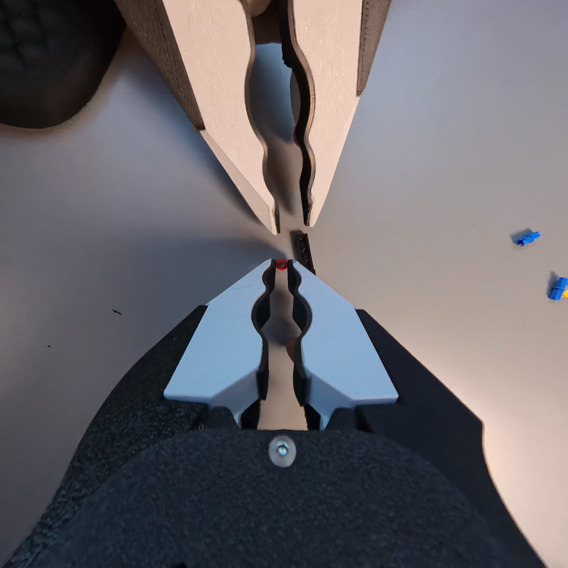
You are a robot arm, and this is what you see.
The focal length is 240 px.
**Question:** Is the spot at pixel 396,432 more in the foreground than the spot at pixel 448,345?
**Answer:** Yes.

**Question:** Can you tell how far the spot at pixel 57,230 is from the camera? (Unit: centimeters) Tell me briefly.
**Answer:** About 15.2 cm from the camera.

**Question:** Say the depth of the black plate @ 304,248. (Unit: centimeters) Tell me briefly.
**Answer:** Around 15.5 cm.

**Question:** Camera distance of the spot at pixel 436,127? (Unit: centimeters) Tell me briefly.
**Answer:** 16.5 cm from the camera.

